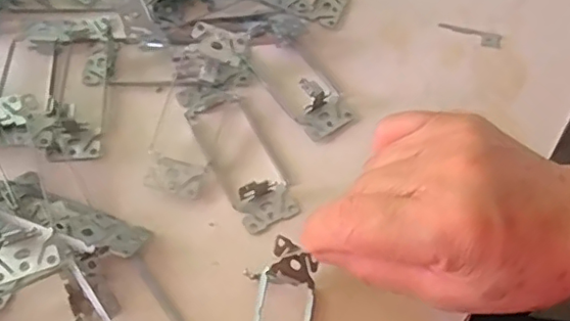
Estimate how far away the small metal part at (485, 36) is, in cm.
41.3
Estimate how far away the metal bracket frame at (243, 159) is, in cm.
35.4
